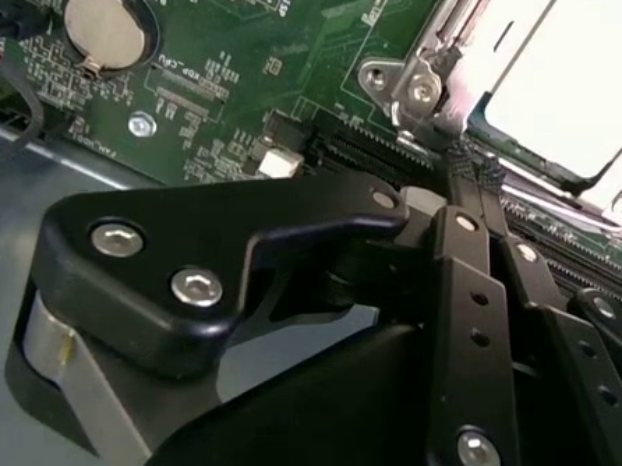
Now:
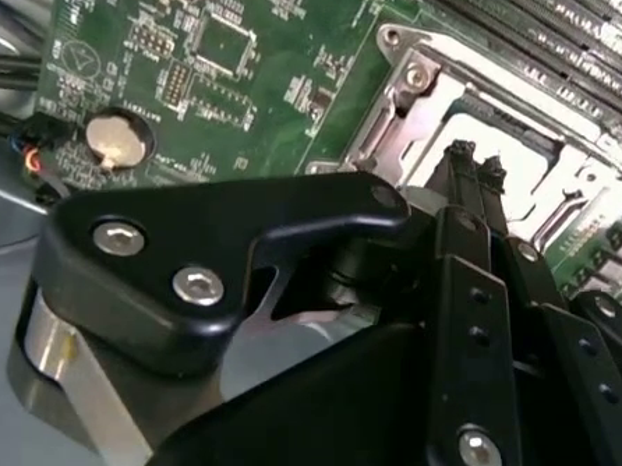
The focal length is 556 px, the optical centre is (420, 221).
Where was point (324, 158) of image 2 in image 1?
[385, 56]
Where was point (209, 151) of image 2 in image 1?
[231, 49]
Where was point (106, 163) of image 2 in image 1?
[91, 63]
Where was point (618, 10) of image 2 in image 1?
out of view
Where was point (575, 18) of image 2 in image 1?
out of view
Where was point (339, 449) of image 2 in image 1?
on the gripper
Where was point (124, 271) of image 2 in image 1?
on the gripper
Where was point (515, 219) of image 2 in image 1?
out of view
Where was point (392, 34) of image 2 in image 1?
out of view
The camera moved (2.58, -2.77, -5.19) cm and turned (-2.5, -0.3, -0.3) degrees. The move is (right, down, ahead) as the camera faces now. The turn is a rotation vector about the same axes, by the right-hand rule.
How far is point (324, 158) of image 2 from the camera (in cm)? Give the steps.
Match in image 1: (385, 56)
Lens distortion: small
Without the rotation = (385, 56) rotated by (2.5, 0.3, 0.3) degrees = (388, 29)
Parallax in y = 29 − 158 = -129 px
Pixels from centre = 29 − 221 = -192 px
Depth = (focal length × move down − pixels from centre × move ahead) ÷ parallax = (556 × (-2.77) − (-192) × (-5.19)) ÷ (-129) = (-1540.12 − 996.48) ÷ (-129) = -2536.6 ÷ (-129) = 19.7 cm
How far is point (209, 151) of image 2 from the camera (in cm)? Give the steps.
Match in image 1: (231, 49)
Lens distortion: small
Without the rotation = (231, 49) rotated by (2.5, 0.3, 0.3) degrees = (232, 21)
Parallax in y = 21 − 151 = -130 px
Pixels from centre = 21 − 221 = -200 px
Depth = (focal length × move down − pixels from centre × move ahead) ÷ parallax = (556 × (-2.77) − (-200) × (-5.19)) ÷ (-130) = (-1540.12 − 1038) ÷ (-130) = -2578.12 ÷ (-130) = 19.8 cm
